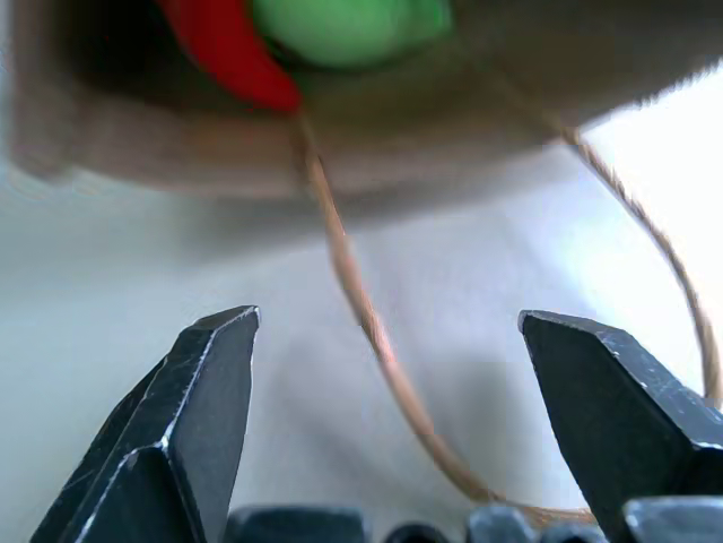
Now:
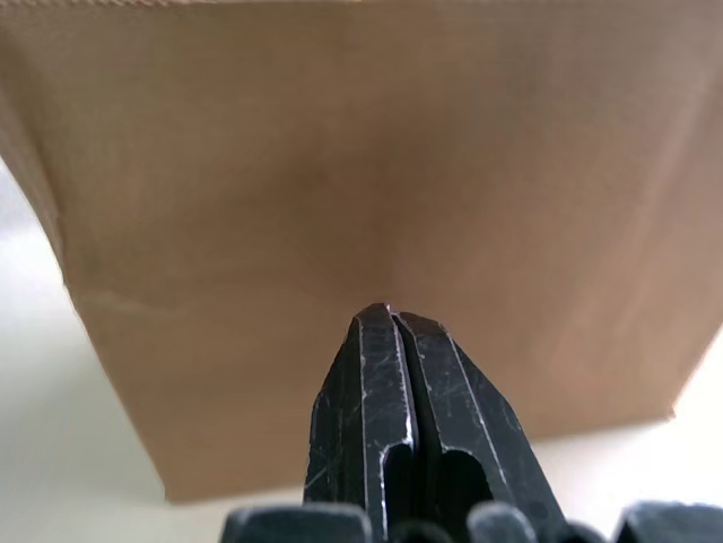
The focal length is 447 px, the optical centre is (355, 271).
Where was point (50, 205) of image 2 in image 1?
out of view
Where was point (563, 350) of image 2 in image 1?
out of view
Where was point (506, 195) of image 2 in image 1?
out of view
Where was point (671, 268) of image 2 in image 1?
out of view
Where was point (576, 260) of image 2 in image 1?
out of view
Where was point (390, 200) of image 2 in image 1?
out of view
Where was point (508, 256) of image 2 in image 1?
out of view
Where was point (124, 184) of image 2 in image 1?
out of view
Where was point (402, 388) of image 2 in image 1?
on the gripper
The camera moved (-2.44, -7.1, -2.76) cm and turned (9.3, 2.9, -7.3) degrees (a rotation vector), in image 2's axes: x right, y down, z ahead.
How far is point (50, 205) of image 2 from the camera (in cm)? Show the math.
Match in image 1: out of view, so can't triangulate
Depth ≈ 8.6 cm
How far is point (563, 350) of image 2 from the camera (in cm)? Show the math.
Match in image 1: out of view, so can't triangulate
Depth ≈ 12.1 cm
